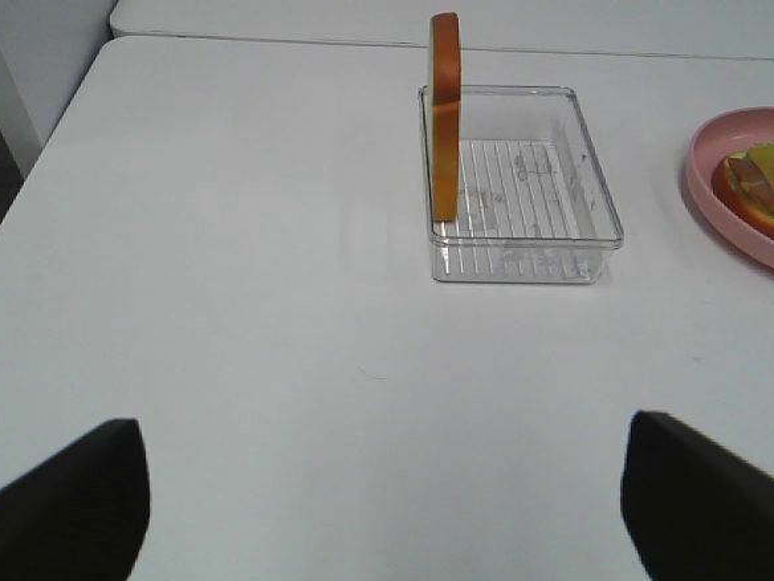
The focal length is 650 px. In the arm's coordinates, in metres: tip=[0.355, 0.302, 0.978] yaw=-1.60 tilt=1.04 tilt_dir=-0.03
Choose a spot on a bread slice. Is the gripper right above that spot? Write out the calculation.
Bread slice: pixel (444, 47)
Going straight down, the gripper lands: below the image
Error right in the image ≈ 0.045 m
Error up in the image ≈ 0.362 m
Image right, in the arm's axes = (cos(yaw), sin(yaw)) = (cos(-1.60), sin(-1.60)) = (-0.029, -1.000)
Image up, in the arm's axes = (-sin(yaw), cos(yaw)) = (1.000, -0.029)
Move = error right * image right + error up * image up = 0.045 * (-0.029, -1.000) + 0.362 * (1.000, -0.029) = (0.361, -0.055) m
Target = tip + move = (0.355, 0.302) + (0.361, -0.055) = (0.716, 0.247) m
Distance to move = sqrt(0.361^2 + (-0.055)^2) = 0.365 m
Lined up (within 0.02 m)? 0.365 >= 0.02, so no
